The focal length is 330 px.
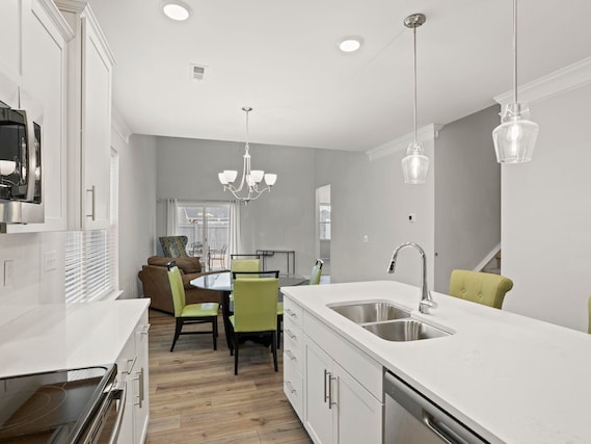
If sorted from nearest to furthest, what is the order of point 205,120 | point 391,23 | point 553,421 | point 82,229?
point 553,421 → point 82,229 → point 391,23 → point 205,120

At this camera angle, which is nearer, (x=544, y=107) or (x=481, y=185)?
(x=544, y=107)

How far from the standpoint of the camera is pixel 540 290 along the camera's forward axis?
2.93m

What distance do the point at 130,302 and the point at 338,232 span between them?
5.11 metres

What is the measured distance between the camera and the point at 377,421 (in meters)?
1.31

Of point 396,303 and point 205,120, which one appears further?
point 205,120

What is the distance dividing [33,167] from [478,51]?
2.66 m

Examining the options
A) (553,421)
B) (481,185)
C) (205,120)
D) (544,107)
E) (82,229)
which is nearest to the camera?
(553,421)

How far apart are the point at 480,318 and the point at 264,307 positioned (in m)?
1.89

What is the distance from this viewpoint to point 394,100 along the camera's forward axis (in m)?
3.25

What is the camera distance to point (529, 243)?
3.03 meters

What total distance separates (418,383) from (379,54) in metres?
2.15

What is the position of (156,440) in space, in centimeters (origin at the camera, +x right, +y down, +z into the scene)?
(-90, 141, 214)

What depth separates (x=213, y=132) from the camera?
14.1ft

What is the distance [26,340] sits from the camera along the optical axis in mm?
1397

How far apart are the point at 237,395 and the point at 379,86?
2878mm

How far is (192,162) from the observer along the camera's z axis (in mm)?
7661

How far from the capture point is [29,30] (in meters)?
1.25

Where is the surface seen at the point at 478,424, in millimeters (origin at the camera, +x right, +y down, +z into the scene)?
(458, 508, 840)

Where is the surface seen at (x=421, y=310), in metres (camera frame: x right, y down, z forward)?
(0.69, 0.48, 1.84)

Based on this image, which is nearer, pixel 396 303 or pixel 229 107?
pixel 396 303

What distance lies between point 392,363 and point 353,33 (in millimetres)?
1909

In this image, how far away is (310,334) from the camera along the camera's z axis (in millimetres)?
2050
